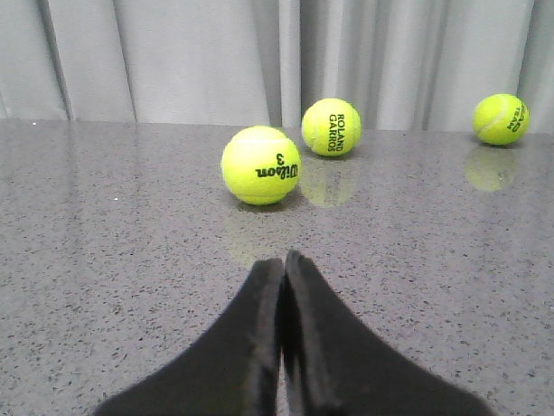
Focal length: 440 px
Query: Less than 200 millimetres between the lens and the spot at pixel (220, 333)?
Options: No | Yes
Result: Yes
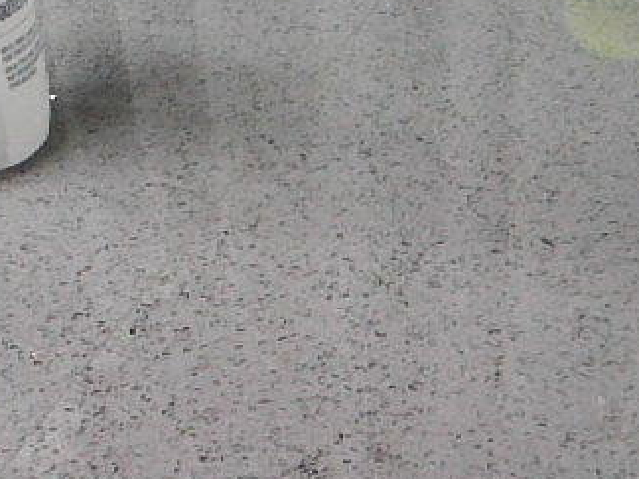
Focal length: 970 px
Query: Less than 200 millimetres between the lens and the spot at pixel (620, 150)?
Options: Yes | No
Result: No
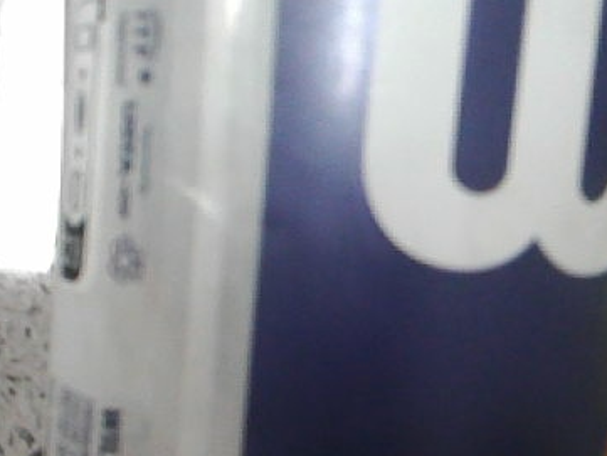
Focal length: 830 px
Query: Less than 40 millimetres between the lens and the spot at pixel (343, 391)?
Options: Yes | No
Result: No
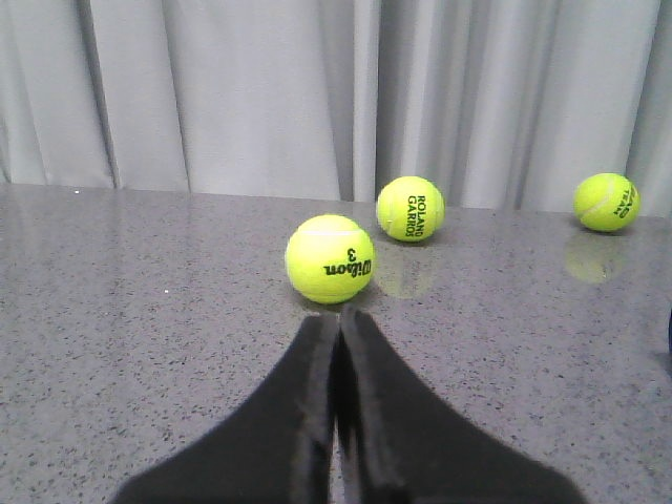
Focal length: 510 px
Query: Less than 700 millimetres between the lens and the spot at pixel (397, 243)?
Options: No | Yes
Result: Yes
